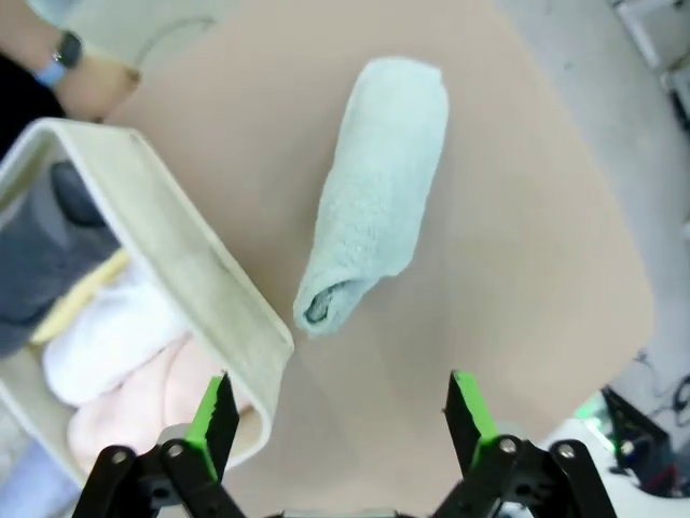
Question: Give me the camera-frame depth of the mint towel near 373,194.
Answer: The distance from the camera to the mint towel near 373,194 is 200 mm.

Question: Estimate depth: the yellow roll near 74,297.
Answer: The yellow roll near 74,297 lies at roughly 283 mm from the camera.

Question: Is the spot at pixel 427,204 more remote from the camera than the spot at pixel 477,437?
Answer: Yes

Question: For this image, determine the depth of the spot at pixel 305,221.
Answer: The spot at pixel 305,221 lies at roughly 357 mm from the camera.

